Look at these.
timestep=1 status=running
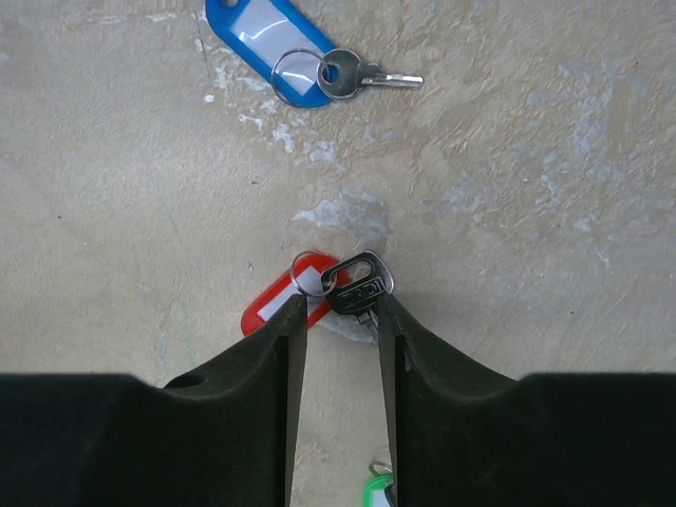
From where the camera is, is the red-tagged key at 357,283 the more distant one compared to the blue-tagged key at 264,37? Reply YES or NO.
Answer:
YES.
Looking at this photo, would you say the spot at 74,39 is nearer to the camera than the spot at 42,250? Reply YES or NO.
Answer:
YES.
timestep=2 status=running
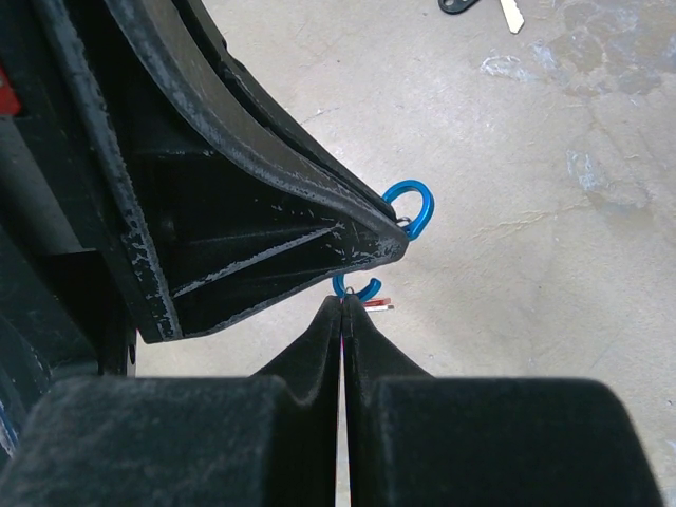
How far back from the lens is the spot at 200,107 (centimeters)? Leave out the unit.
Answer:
6.6
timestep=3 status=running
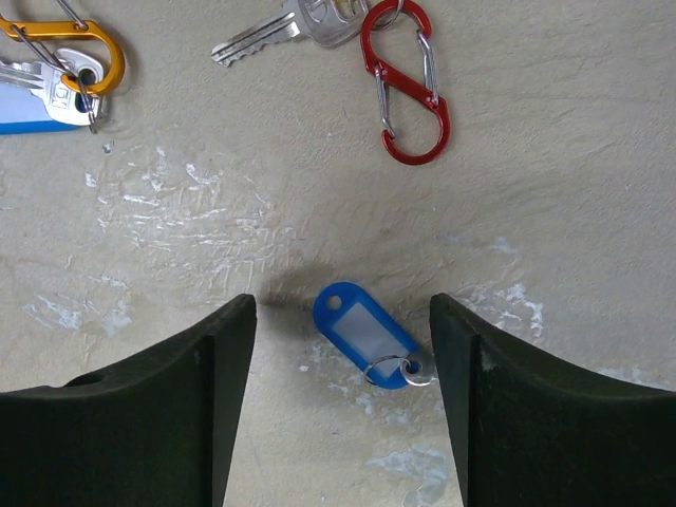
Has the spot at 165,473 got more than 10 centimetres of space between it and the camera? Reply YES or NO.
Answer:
NO.
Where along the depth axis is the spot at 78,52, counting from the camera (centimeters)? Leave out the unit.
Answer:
14.1
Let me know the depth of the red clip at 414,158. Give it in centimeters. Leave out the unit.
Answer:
13.9
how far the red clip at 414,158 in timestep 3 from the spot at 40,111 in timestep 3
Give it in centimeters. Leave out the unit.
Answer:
13.4
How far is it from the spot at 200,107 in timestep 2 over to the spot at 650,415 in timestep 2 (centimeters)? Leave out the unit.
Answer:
24.4
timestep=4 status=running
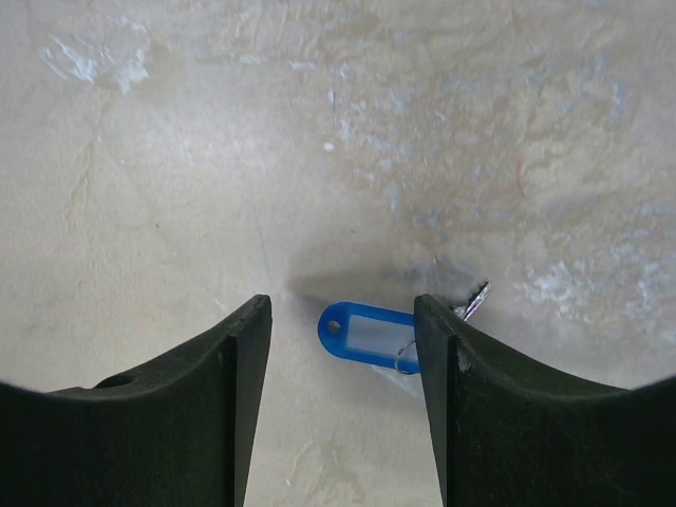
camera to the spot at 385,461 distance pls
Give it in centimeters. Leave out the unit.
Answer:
17.7
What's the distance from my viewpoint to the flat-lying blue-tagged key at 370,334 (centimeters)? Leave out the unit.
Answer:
16.1
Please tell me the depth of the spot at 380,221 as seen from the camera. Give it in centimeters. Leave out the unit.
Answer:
14.7
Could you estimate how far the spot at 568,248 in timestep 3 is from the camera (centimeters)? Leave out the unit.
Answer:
14.4
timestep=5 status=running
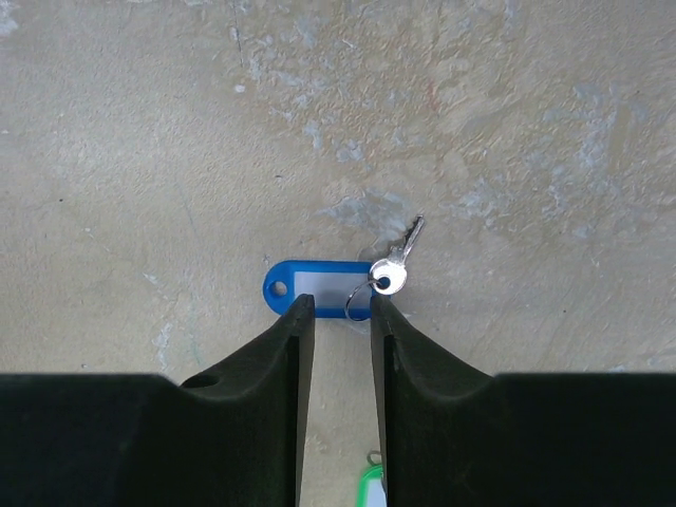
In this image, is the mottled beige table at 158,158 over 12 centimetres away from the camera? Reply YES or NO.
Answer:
YES.
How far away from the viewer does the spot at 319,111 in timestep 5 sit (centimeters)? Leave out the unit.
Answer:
13.9
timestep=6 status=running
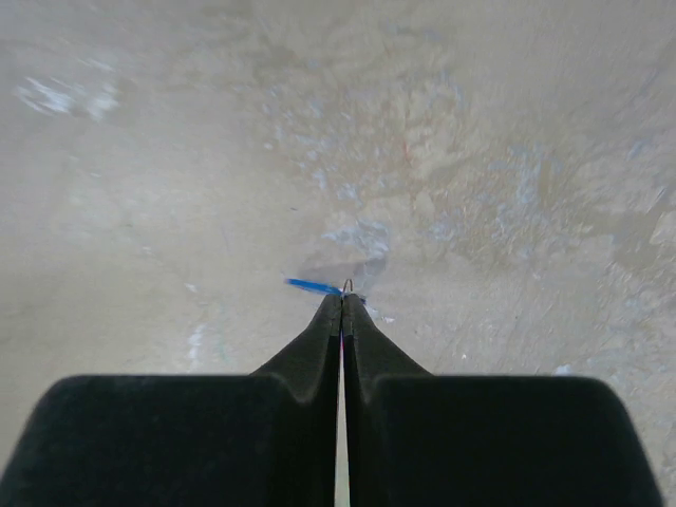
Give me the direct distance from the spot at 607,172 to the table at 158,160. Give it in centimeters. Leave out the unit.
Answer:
21.1
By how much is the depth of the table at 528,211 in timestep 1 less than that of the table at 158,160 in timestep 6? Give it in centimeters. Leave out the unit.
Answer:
5.4
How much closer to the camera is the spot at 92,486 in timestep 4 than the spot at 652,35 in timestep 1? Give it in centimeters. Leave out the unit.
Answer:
6.8
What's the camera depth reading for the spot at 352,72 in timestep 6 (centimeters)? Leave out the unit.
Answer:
18.5
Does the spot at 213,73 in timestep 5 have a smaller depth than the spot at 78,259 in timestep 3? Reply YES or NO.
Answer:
YES.
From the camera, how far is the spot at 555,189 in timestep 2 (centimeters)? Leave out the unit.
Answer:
22.8
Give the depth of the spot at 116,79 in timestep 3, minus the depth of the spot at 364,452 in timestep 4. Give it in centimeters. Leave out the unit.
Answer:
-3.9
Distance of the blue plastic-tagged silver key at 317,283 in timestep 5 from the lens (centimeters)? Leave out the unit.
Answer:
16.0
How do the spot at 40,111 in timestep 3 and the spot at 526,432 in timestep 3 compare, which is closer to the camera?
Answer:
spot at 526,432 in timestep 3
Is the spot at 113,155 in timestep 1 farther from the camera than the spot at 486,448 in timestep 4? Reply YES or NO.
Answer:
YES.
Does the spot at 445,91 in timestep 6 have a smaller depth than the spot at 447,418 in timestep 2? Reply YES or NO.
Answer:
NO.
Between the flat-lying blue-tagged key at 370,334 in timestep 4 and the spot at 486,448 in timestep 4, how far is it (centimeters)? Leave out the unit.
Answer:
8.8
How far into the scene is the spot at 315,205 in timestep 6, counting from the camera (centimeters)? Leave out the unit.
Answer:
19.7
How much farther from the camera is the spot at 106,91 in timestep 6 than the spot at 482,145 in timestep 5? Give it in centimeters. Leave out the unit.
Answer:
4.4
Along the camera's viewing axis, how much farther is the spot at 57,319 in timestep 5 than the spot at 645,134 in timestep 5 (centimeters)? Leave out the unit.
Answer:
2.4
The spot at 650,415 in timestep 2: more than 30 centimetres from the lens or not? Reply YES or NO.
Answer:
NO.
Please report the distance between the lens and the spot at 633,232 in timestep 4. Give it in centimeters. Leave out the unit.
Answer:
13.2
